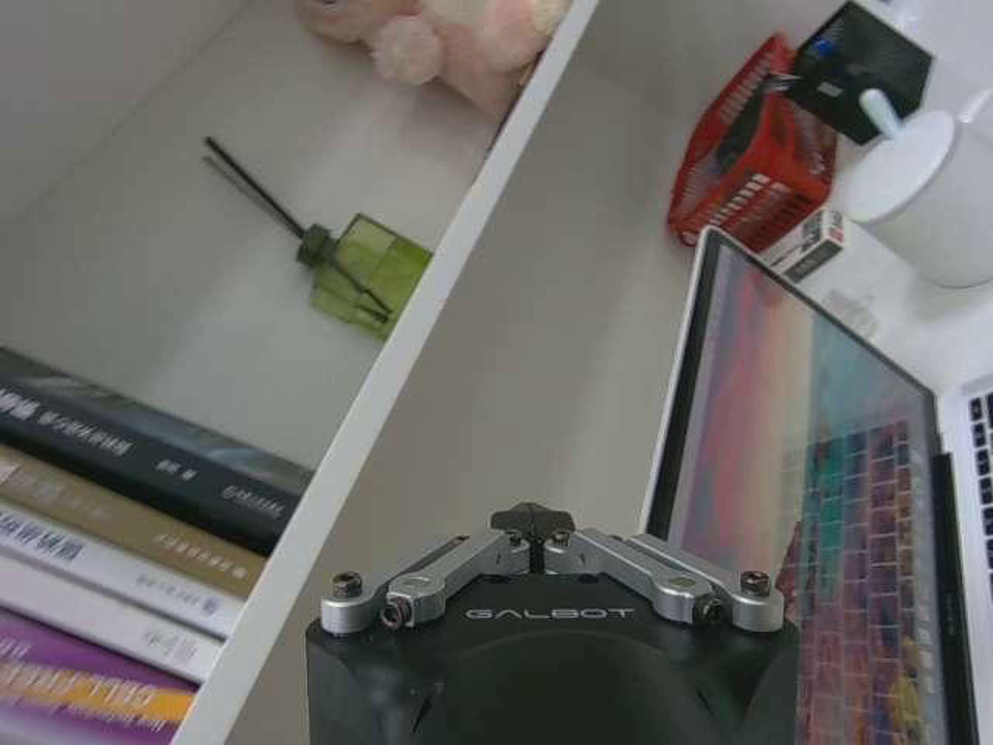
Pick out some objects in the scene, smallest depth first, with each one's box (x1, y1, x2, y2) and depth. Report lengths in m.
book: [0, 610, 197, 745]; 0.273 m
book: [0, 445, 265, 598]; 0.278 m
book: [0, 553, 222, 683]; 0.279 m
book: [0, 501, 242, 639]; 0.281 m
silver laptop: [642, 230, 993, 745]; 0.314 m
book: [0, 348, 312, 556]; 0.315 m
green glass bottle: [298, 214, 431, 338]; 0.566 m
small white box: [762, 208, 849, 282]; 0.606 m
pink plush toy: [298, 0, 571, 118]; 0.619 m
red plastic basket: [667, 34, 836, 251]; 0.654 m

